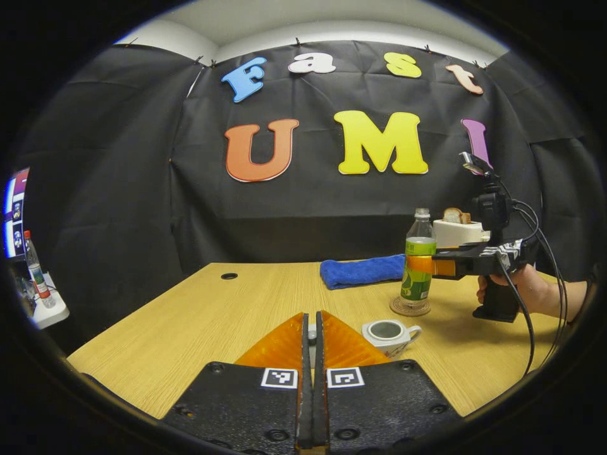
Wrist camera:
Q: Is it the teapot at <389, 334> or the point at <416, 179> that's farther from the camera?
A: point at <416, 179>
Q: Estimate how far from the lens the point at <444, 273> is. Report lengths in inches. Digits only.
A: 9.8
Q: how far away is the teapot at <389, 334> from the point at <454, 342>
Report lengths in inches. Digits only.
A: 5.3
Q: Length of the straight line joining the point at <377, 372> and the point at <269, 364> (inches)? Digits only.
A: 2.0
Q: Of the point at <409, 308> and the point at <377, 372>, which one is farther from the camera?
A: point at <409, 308>
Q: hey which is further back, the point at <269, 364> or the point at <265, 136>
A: point at <265, 136>
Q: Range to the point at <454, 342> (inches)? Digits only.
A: 7.7
